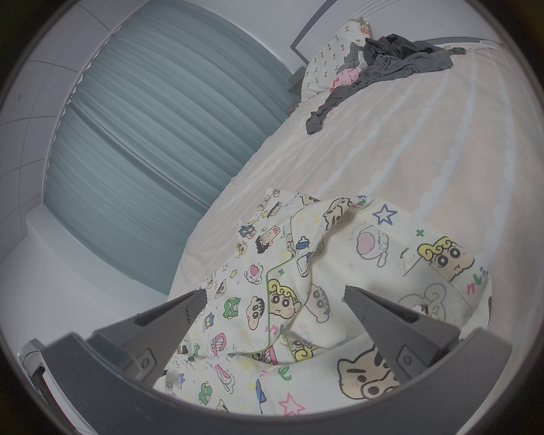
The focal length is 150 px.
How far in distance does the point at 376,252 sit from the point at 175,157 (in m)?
1.638

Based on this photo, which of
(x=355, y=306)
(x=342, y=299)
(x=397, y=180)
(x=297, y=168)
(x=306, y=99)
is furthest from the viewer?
(x=306, y=99)

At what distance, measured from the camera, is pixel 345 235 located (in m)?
0.155

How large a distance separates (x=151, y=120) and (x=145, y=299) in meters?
2.228

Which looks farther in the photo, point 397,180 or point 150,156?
point 150,156

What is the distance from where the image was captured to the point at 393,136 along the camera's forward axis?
7.05 inches

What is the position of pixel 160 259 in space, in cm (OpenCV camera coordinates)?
(-144.8, 54.1, 158.2)

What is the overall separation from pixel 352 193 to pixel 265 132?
146.5 cm

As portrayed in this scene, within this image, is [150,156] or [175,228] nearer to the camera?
[150,156]

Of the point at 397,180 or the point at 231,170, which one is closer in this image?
the point at 397,180

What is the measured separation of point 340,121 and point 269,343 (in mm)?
509

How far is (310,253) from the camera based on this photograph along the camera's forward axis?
159 millimetres

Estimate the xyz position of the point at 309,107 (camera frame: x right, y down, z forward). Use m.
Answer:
(0.212, -0.612, 0.685)

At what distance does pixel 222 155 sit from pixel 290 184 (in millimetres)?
1257

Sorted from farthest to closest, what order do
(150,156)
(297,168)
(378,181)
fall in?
(150,156) > (297,168) > (378,181)

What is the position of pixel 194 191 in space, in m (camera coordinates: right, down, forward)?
(-0.801, -0.273, 1.408)

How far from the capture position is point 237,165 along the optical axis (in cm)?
143.2

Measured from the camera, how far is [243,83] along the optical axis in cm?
110.8

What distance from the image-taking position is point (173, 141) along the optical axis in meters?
1.151

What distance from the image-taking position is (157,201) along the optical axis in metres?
1.324

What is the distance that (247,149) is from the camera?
1.397m

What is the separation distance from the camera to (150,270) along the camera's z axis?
1579 mm

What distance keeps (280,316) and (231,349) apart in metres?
0.116
